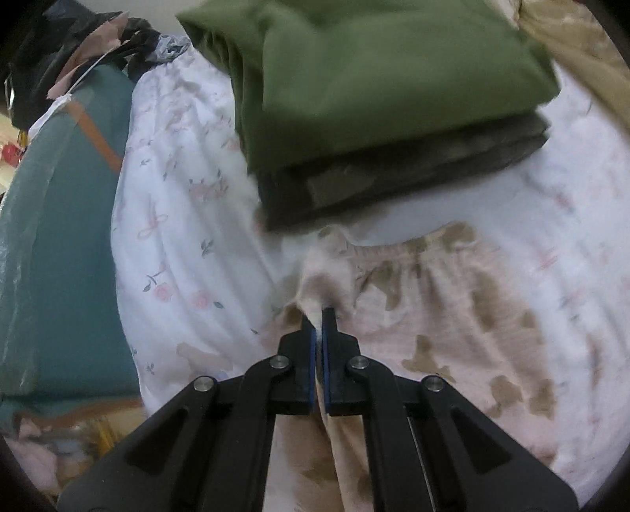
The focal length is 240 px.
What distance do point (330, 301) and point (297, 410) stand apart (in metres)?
0.075

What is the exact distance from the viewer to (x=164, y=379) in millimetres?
167

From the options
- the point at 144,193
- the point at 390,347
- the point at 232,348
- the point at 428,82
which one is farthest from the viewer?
the point at 144,193

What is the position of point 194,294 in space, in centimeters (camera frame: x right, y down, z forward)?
(-10.5, 3.6, 18.9)

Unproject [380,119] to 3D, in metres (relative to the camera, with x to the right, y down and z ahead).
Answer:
(0.032, -0.067, 0.105)

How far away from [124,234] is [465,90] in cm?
33.2

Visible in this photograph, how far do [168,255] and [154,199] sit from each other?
8.2cm

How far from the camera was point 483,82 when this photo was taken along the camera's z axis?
0.091 meters

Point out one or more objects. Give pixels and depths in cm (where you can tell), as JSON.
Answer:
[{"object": "teal panel", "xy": [59, 252]}, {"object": "white floral sheet", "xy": [177, 236], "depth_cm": 20.6}]

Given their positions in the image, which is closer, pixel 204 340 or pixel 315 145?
pixel 315 145

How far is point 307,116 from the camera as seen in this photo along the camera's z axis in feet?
0.321

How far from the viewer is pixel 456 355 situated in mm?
134

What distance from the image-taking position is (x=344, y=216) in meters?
0.189

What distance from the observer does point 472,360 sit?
131 millimetres

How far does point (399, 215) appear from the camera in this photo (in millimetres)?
185

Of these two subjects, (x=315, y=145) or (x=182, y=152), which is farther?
(x=182, y=152)

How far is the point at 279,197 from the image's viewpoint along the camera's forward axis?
0.528ft

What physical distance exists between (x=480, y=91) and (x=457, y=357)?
6.82 inches
